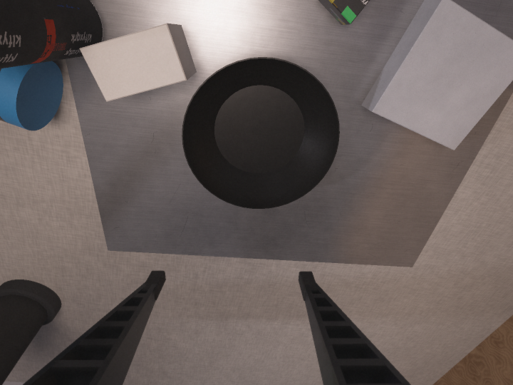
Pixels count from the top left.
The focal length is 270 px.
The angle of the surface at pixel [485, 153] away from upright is 90 deg.
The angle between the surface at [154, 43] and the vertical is 90 deg.
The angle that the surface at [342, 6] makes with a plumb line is 89 deg.
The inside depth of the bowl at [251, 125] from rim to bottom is 1.4 inches.
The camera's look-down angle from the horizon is 59 deg.
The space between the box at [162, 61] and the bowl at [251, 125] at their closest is 0.4 inches.
